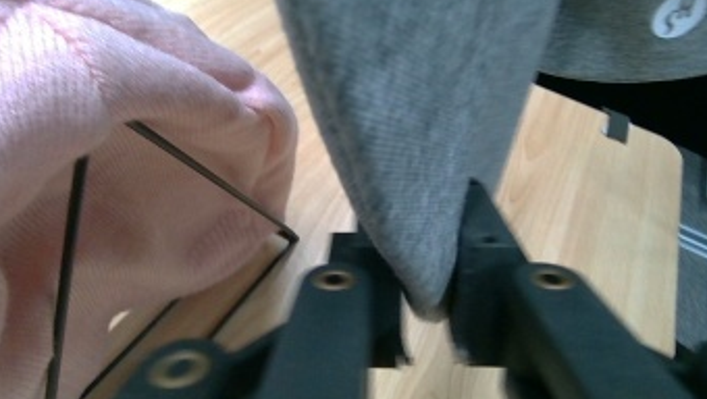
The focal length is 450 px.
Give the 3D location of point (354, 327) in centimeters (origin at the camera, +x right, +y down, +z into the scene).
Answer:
(0.0, 1.7, 6.2)

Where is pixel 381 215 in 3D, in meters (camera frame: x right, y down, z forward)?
(0.005, 0.003, 0.075)

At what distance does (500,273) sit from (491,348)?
0.051ft

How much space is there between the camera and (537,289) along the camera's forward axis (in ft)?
0.224

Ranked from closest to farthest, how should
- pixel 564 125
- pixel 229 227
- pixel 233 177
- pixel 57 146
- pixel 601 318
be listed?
pixel 601 318 < pixel 57 146 < pixel 233 177 < pixel 229 227 < pixel 564 125

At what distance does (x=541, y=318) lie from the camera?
6.2cm

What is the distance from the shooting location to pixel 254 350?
66 millimetres

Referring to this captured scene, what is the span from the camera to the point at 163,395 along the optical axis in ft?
0.181

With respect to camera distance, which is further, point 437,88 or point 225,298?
point 225,298

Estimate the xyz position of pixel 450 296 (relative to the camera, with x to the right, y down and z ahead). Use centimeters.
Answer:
(1.9, 1.9, 8.7)

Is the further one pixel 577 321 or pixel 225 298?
pixel 225 298

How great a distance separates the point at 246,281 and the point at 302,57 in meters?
0.250

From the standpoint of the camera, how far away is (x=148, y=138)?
0.145m

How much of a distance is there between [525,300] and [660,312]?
0.316m

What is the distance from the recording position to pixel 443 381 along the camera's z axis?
0.872 feet

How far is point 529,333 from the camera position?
0.215 feet

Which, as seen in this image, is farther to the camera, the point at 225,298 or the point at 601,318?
the point at 225,298

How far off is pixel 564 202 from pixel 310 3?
361 millimetres

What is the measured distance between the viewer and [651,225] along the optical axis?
361 millimetres

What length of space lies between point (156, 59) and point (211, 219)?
11.3 cm

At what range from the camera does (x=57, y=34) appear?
10.3 centimetres

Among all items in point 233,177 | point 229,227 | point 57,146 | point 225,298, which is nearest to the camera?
point 57,146

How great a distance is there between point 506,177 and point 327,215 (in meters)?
0.158
